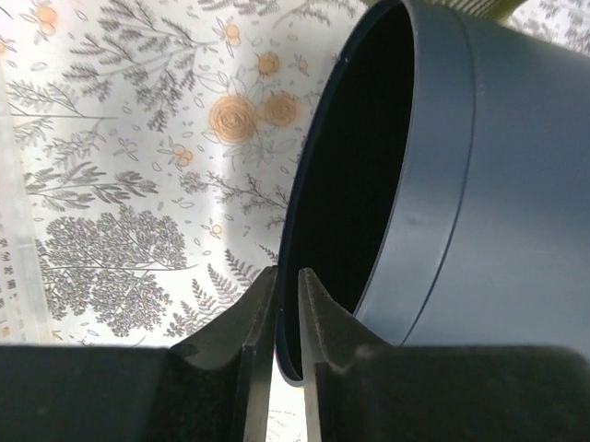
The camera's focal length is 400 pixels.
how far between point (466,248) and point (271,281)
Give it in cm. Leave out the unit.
6.7
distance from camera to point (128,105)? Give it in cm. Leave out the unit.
31.4
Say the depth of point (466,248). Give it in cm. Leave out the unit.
13.4
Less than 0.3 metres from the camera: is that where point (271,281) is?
Yes.
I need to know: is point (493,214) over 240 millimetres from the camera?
No.
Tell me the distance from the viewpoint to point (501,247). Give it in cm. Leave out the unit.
13.4
